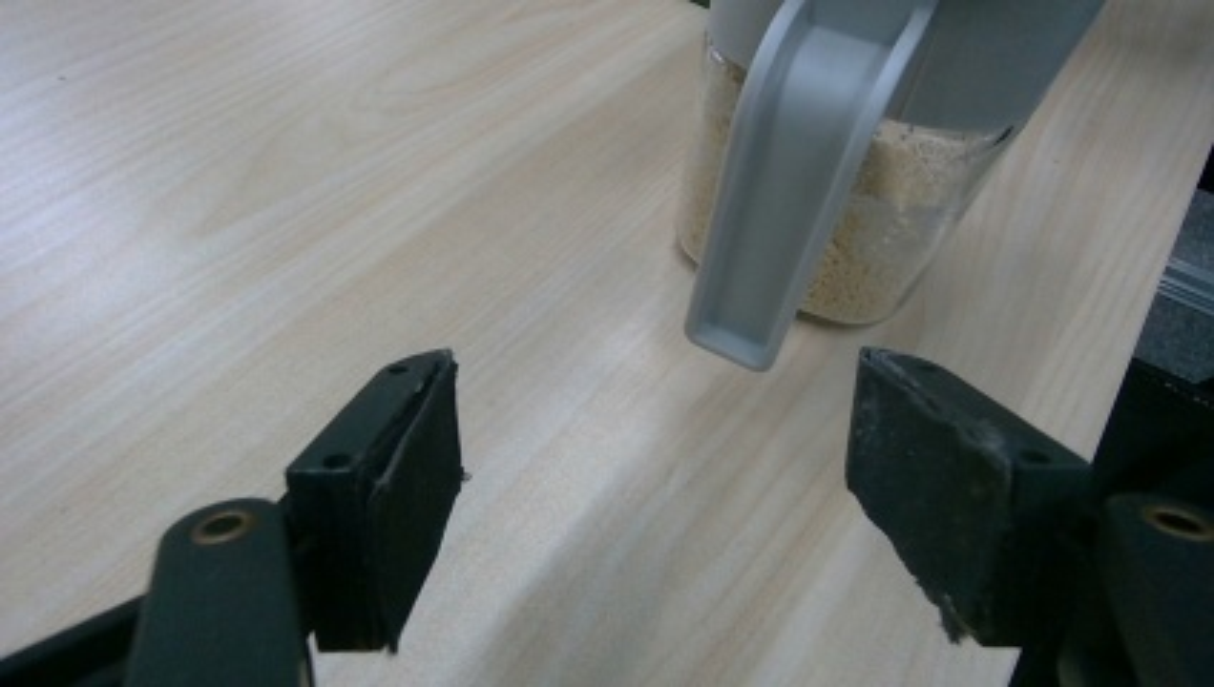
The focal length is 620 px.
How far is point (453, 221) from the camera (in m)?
0.20
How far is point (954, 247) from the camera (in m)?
0.20
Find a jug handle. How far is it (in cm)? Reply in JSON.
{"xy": [837, 50], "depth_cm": 10.4}
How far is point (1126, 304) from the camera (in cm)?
18.9
